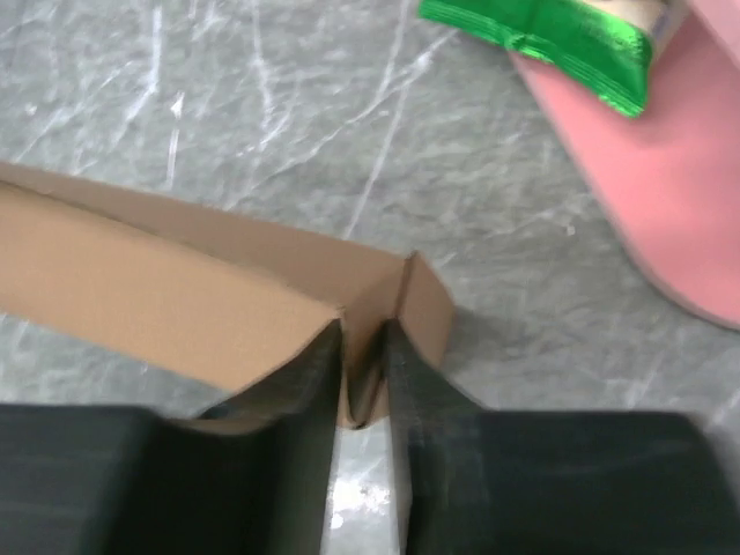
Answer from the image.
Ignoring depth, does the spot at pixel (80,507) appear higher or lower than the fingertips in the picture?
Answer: In the picture, the spot at pixel (80,507) appears lower than the fingertips.
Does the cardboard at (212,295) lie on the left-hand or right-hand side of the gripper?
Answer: Left for the cardboard at (212,295).
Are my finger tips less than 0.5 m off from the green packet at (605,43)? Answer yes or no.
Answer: yes
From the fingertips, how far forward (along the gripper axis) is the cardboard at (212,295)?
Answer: The cardboard at (212,295): 0.013 m.
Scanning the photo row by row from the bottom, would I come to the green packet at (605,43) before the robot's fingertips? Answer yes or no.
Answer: No.
